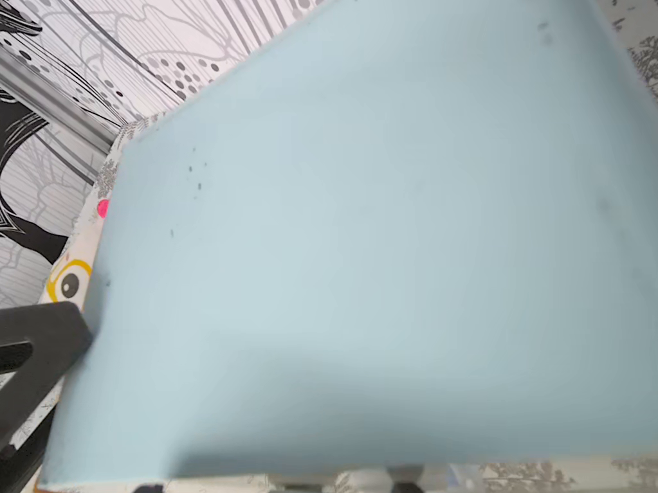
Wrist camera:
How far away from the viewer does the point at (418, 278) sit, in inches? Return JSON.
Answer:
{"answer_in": 3.4}
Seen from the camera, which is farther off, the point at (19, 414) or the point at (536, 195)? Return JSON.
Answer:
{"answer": "point at (19, 414)"}
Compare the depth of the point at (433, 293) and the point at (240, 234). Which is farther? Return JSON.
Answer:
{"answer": "point at (240, 234)"}
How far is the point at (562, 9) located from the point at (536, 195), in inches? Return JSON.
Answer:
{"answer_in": 1.6}
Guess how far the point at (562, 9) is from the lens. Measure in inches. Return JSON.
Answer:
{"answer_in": 3.8}
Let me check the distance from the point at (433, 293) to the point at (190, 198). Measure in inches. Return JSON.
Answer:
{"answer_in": 3.6}
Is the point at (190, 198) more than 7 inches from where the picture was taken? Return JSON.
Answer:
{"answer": false}
